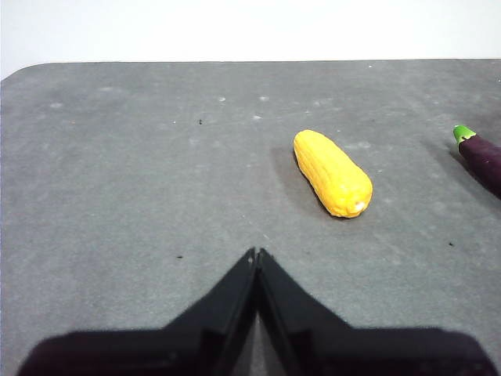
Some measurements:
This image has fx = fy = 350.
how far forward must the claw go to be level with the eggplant 23.5 cm
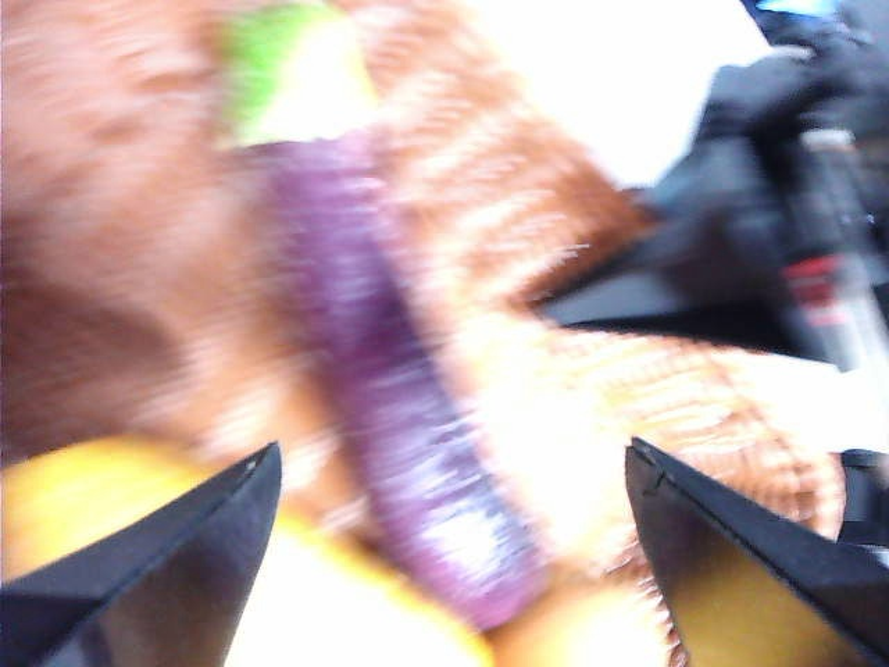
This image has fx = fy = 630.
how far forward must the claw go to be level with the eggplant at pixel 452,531 2.9 cm
